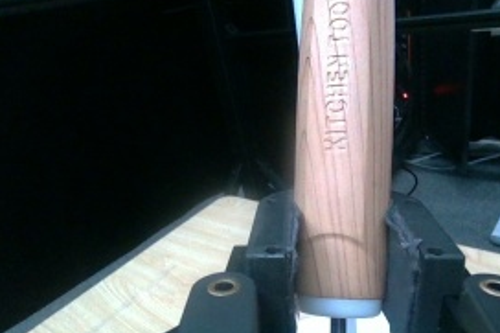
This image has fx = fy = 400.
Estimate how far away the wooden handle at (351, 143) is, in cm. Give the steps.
True size ≈ 2.2 cm
Endpoints: (296, 142), (390, 144)
Size in the image = sqrt((390 - 296)^2 + (144 - 142)^2) = 94 px
Distance from the camera = focal length * true size / size in the image = 400 * 2.2 / 94 = 9.4 cm
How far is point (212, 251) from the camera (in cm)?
58.1
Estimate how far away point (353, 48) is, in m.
0.09
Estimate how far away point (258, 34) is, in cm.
131.9
